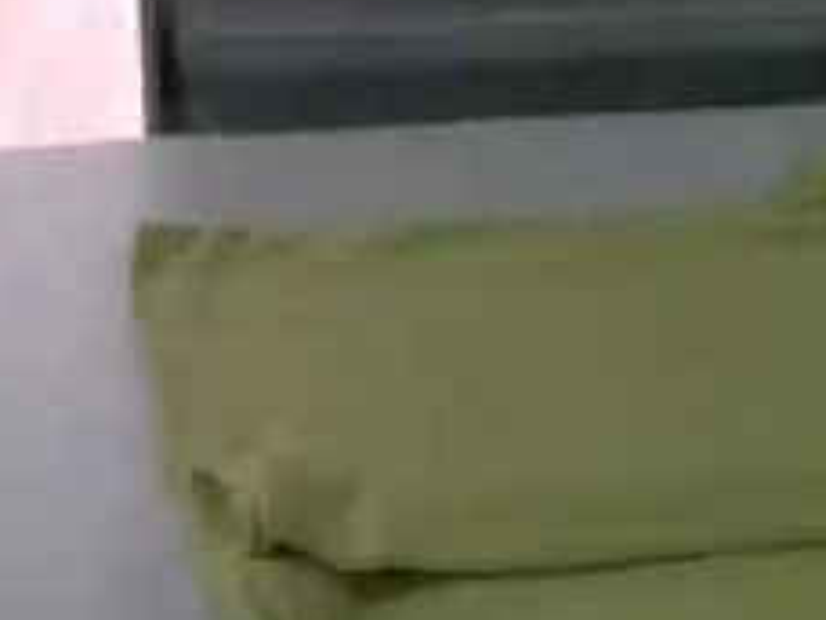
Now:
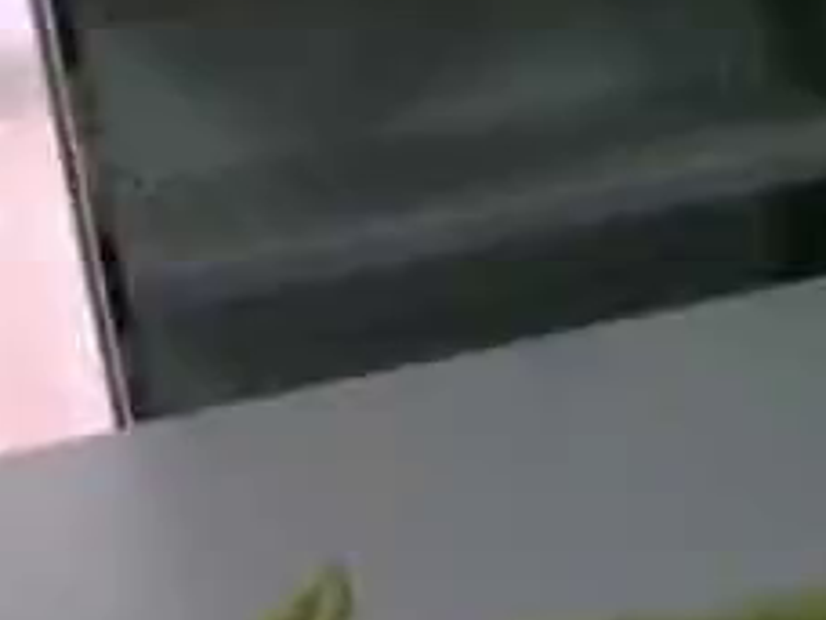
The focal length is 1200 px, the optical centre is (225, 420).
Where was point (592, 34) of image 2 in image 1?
out of view
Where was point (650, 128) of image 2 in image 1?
out of view
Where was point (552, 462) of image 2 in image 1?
[572, 218]
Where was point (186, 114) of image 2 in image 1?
out of view
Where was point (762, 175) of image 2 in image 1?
out of view
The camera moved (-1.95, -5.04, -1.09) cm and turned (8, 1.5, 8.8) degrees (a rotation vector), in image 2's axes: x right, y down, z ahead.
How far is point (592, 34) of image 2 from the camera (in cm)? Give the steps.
In image 1: out of view, so can't triangulate
Estimated depth ≈ 149.4 cm
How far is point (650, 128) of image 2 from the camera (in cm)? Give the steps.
In image 1: out of view, so can't triangulate
Estimated depth ≈ 136.4 cm
